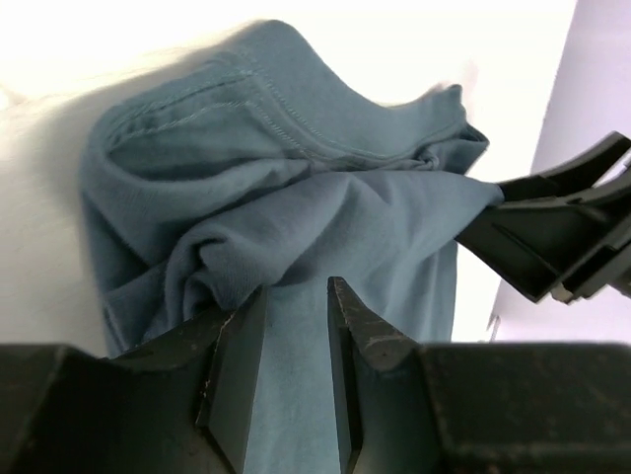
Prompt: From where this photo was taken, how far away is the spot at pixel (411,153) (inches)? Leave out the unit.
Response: 8.6

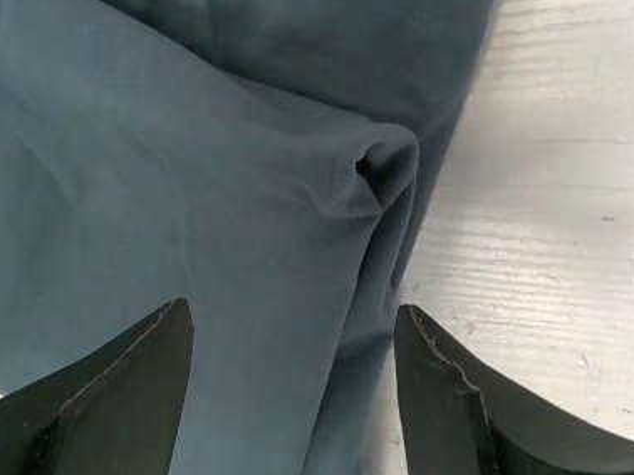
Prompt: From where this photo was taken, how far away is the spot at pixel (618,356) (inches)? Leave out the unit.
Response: 8.1

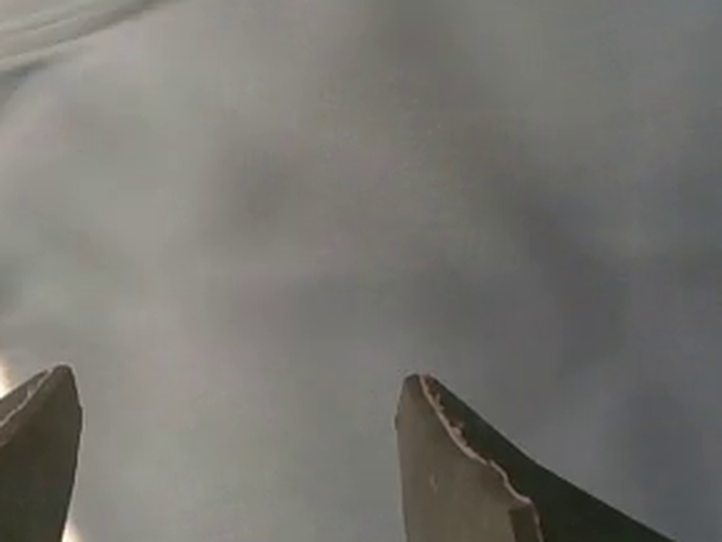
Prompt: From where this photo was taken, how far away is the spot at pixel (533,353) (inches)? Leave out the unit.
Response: 7.3

